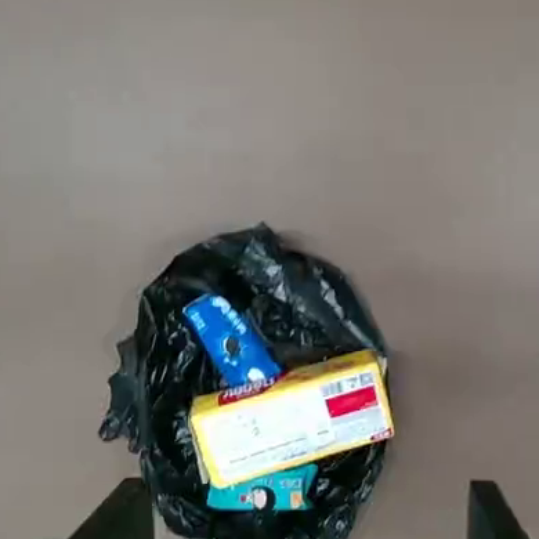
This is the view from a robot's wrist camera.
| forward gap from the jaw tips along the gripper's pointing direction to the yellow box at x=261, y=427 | 38.7 centimetres |
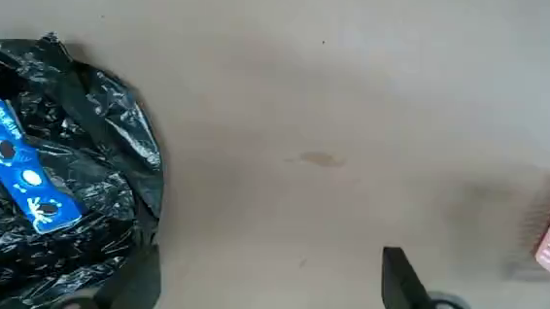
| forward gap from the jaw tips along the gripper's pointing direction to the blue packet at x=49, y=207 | 28.8 centimetres |
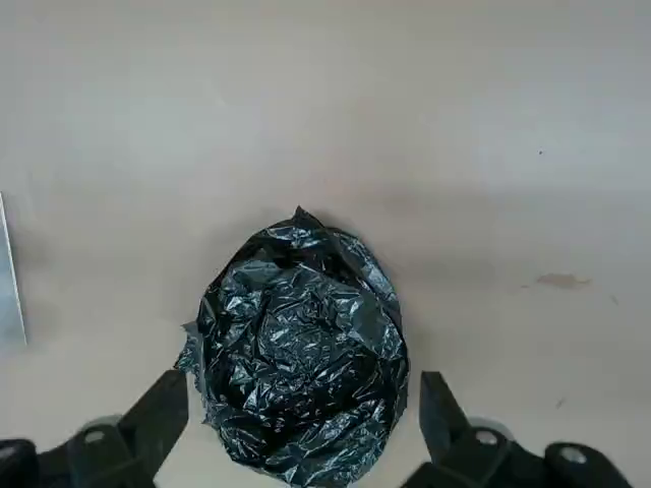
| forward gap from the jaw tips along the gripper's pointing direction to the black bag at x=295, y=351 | 41.6 centimetres |
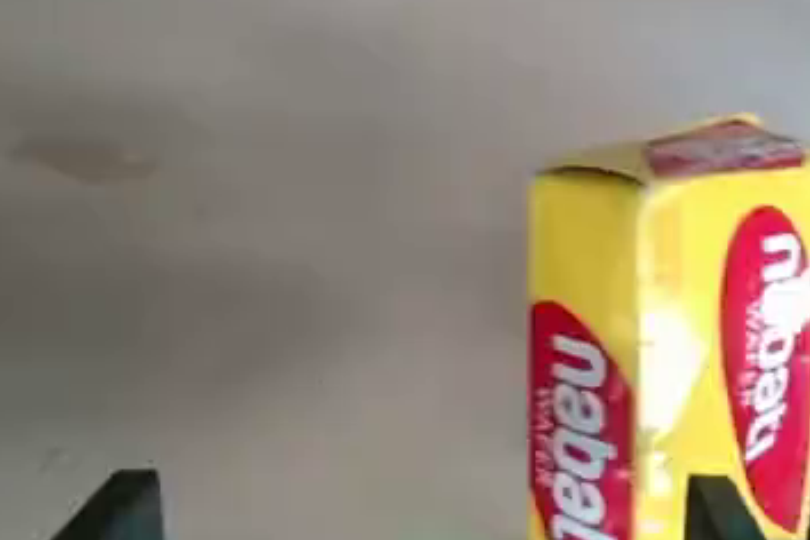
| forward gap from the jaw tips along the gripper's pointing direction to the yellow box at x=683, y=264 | 4.0 centimetres |
